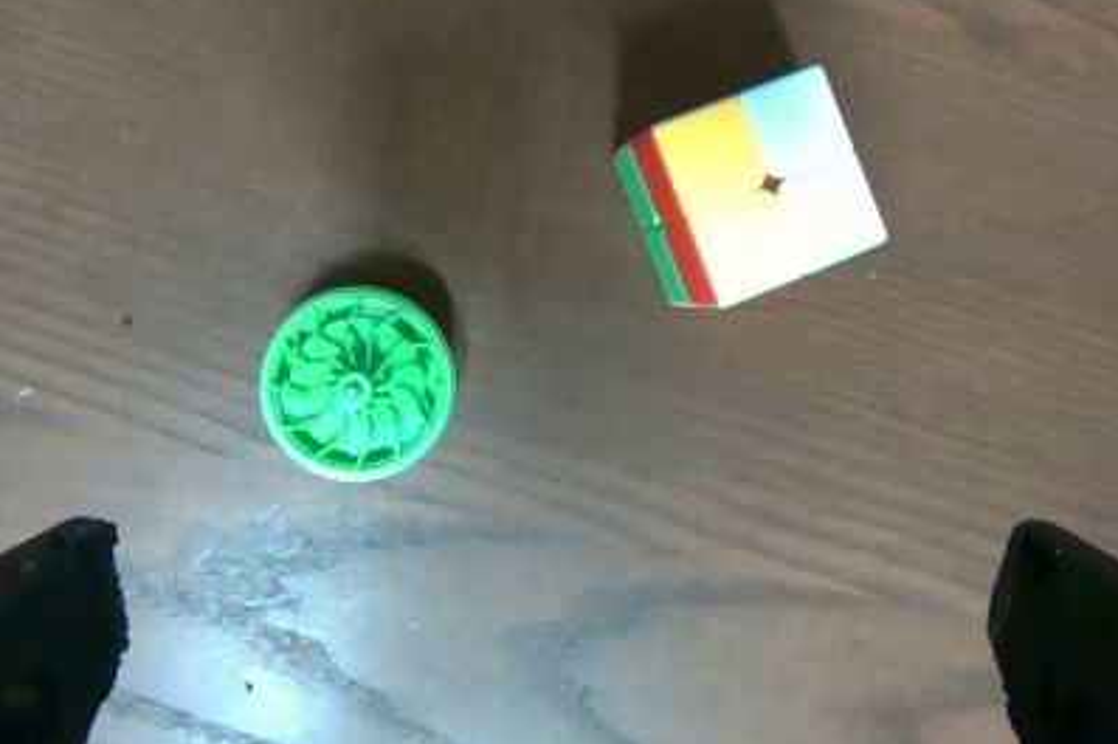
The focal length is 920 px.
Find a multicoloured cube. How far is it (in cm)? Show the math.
Location: (742, 176)
Opposite edges: (714, 105), (783, 284)
Size in the image = sqrt((783 - 714)^2 + (284 - 105)^2) = 192 px
Real size: about 4.8 cm
Distance from the camera = focal length * real size / size in the image = 920 * 4.8 / 192 = 23.0 cm
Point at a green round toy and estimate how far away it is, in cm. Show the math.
Location: (359, 367)
Opposite edges: (260, 384), (454, 384)
Size in the image = 454 - 260 = 194 px
Real size: about 5.1 cm
Distance from the camera = focal length * real size / size in the image = 920 * 5.1 / 194 = 24.2 cm
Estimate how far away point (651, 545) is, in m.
0.28
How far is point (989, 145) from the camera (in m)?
0.29
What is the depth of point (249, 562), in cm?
26.1
